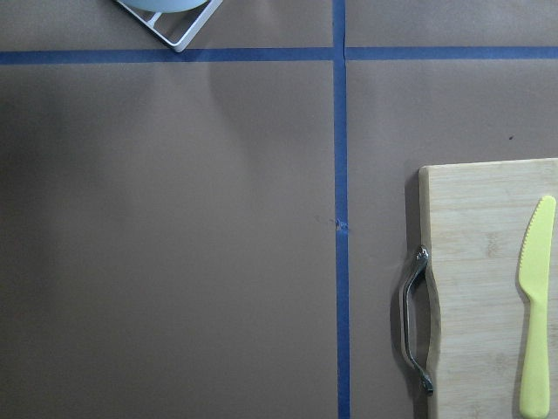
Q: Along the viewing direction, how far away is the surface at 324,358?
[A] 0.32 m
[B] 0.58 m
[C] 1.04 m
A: A
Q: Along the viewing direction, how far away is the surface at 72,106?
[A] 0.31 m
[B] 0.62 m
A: A
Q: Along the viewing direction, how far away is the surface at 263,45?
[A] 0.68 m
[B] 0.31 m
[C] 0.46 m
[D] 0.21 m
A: B
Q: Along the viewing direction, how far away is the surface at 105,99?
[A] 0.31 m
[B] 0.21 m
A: A
